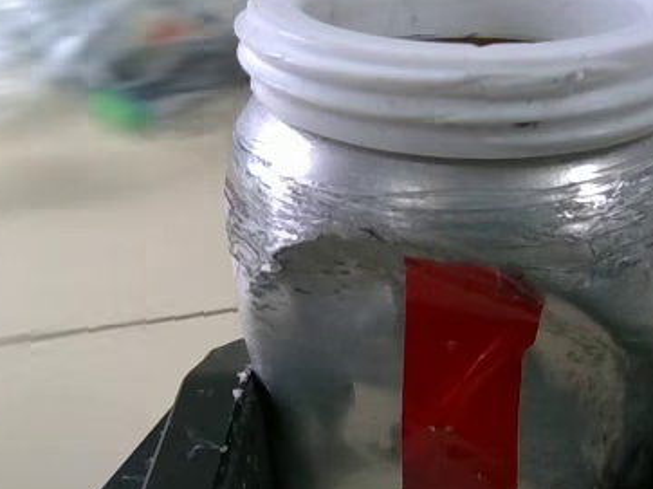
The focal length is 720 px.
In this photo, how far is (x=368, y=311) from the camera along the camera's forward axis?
6.1cm

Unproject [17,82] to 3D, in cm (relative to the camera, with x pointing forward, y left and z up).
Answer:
(28.5, 11.8, 6.2)

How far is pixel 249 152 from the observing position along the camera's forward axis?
0.067 metres

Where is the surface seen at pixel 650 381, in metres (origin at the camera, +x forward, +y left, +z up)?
(0.063, -0.030, -0.013)

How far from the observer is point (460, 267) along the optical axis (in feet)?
0.190

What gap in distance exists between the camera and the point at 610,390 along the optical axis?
0.062 metres

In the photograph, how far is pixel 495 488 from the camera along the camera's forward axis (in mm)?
65

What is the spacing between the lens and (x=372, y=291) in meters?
0.061

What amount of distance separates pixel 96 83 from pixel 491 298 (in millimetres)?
266

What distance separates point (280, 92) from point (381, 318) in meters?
0.021

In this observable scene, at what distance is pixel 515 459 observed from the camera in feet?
0.208

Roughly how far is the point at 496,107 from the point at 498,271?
13 millimetres

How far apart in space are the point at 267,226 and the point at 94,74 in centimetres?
25.1

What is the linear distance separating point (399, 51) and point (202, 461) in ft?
0.130

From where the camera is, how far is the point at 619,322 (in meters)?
0.059

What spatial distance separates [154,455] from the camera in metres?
0.066

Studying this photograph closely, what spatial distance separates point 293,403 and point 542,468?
0.081ft

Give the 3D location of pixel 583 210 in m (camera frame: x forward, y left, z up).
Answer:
(0.057, -0.021, 0.003)
